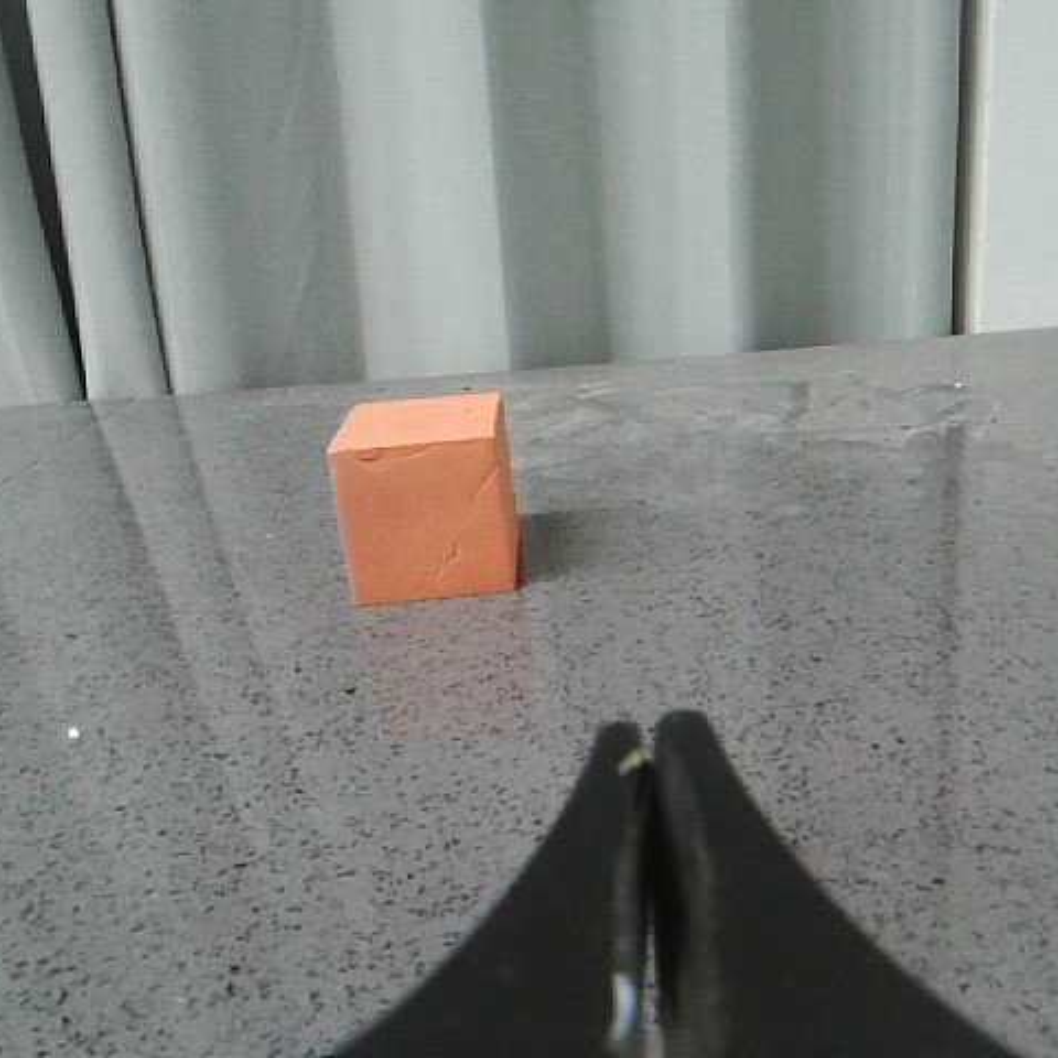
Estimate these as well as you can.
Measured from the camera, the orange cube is 0.39 m away.
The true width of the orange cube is 0.06 m.
